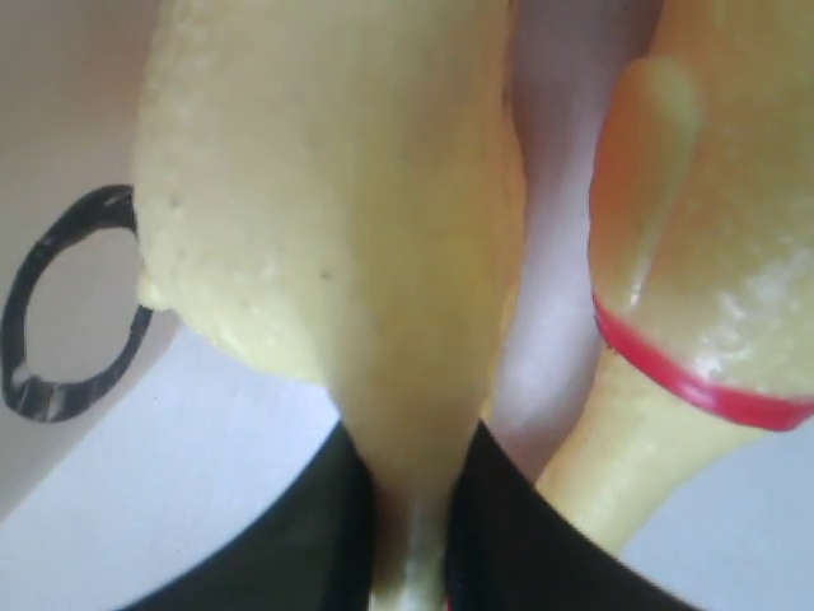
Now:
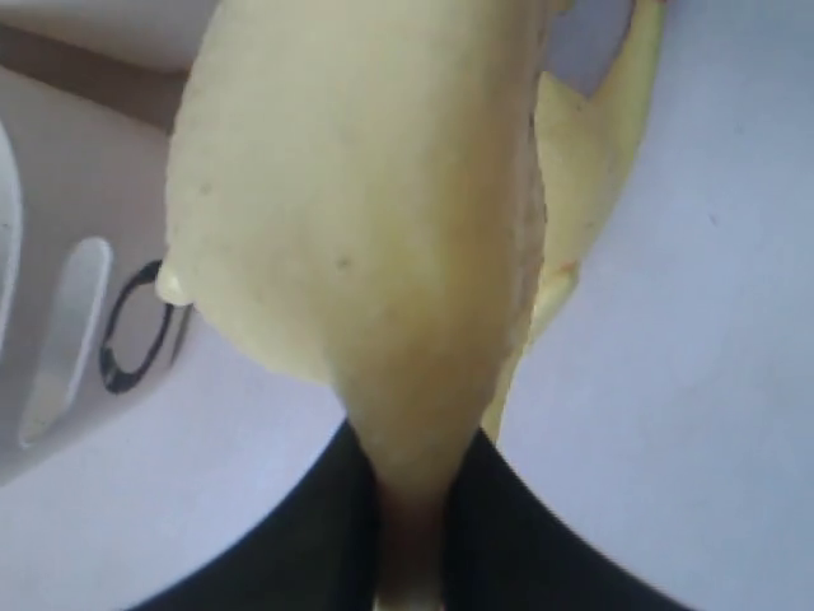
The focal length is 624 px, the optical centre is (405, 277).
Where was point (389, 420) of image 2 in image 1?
moved
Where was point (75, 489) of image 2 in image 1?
[98, 447]
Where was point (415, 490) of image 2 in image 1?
moved
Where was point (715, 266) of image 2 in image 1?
out of view
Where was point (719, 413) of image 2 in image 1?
out of view
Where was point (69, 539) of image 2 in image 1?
[108, 499]
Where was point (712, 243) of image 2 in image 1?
out of view
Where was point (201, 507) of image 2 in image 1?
[268, 481]
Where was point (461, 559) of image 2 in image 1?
on the gripper
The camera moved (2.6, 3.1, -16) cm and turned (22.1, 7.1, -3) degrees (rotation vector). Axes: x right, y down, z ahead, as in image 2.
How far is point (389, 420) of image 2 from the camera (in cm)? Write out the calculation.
Same point in image 1: it moved, so can't triangulate
Depth by eye ≈ 8.8 cm
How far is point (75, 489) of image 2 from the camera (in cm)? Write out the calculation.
Same point in image 1: (98, 447)
Lens distortion: small
Without the rotation = (98, 447) rotated by (-22.1, -7.1, 3) degrees = (-107, 758)
Shift in y = 758 − 489 = 269 px
Pixels from centre = 758 − 277 = 481 px
Depth = (focal length × move down − pixels from centre × move ahead) / shift = (624 × 3.1 − 481 × (-16)) / 269 = (1934.4 − (-7696)) / 269 = 9630.4 / 269 = 35.8 cm
